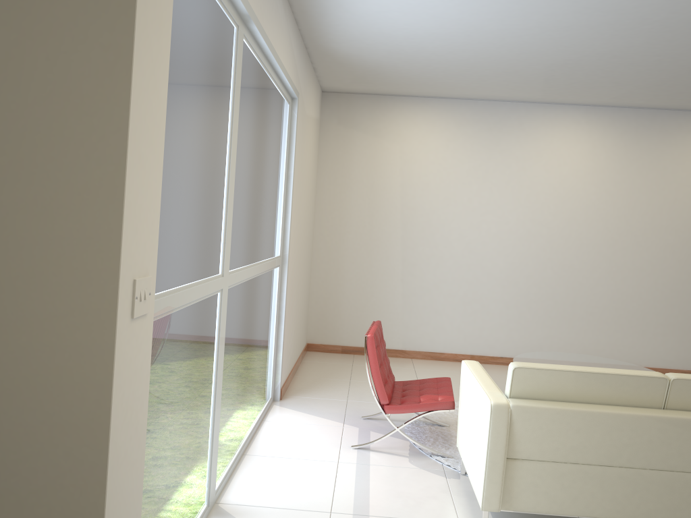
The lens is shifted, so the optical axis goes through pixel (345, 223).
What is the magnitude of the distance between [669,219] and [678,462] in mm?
4874

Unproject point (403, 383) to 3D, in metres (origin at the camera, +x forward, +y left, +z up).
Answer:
(4.81, -0.47, -1.29)

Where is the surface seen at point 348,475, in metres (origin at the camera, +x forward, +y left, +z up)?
(3.77, -0.02, -1.59)

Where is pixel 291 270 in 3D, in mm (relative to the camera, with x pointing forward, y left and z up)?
(5453, 496, -424)

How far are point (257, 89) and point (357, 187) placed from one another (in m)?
3.60

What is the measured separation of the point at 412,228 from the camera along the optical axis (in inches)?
286

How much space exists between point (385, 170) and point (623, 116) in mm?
2911

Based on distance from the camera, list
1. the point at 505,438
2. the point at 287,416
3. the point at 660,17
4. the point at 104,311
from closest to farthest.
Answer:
the point at 104,311 < the point at 505,438 < the point at 660,17 < the point at 287,416

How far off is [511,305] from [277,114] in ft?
13.4

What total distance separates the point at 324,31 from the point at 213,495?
3.62 meters

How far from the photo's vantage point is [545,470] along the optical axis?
302cm

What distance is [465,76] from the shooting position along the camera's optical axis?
6.22 metres

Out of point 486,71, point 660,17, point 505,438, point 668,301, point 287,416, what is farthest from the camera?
point 668,301

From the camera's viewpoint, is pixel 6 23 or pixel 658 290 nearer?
pixel 6 23

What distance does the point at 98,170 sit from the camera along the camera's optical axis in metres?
1.51

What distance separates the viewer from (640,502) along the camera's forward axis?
303cm

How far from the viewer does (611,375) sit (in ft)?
9.81

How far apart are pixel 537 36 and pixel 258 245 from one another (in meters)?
2.81

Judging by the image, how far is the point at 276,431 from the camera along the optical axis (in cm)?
447

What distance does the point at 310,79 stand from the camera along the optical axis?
6006 millimetres

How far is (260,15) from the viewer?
3.43 meters

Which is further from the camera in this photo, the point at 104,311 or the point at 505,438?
the point at 505,438

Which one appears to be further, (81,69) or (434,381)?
(434,381)
